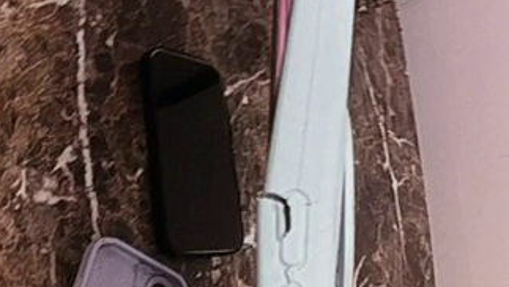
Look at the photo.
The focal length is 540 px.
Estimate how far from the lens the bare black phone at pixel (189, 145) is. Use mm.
The depth is 376 mm.
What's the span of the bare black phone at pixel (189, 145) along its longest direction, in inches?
Best guess, 5.8 in.
